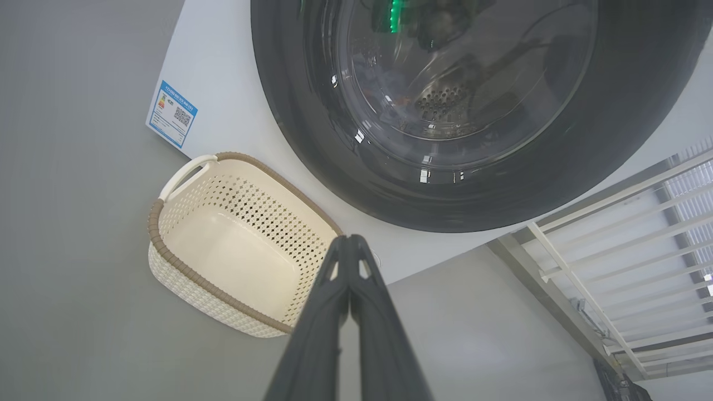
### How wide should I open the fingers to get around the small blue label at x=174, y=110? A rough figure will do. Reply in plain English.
Somewhere near 0.07m.

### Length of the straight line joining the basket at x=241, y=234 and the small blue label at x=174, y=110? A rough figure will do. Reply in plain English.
The distance is about 0.24m.

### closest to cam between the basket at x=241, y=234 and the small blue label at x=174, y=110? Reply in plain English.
Should be the small blue label.

